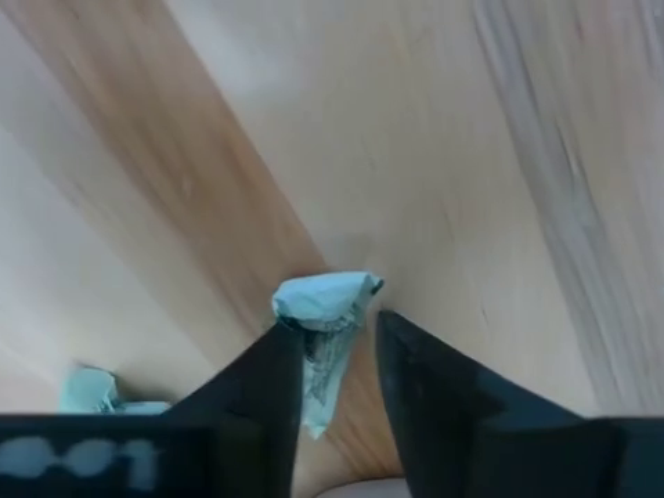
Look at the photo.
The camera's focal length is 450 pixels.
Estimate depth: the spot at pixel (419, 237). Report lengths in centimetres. 9.4 cm
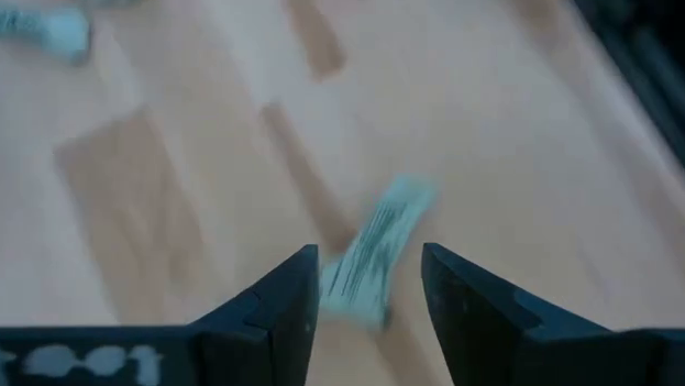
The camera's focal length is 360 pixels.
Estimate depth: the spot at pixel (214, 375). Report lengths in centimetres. 3.6 cm
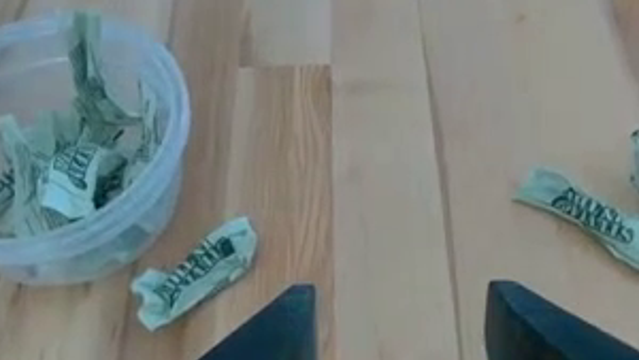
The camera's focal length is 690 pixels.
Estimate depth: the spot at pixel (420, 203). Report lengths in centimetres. 27.9 cm
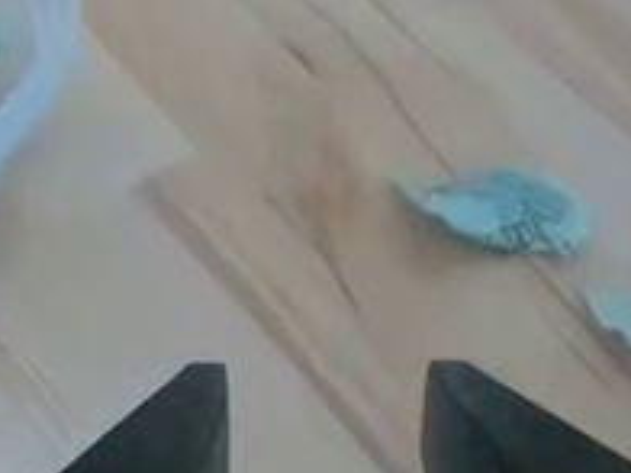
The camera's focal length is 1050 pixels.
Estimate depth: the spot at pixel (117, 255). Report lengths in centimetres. 23.9 cm
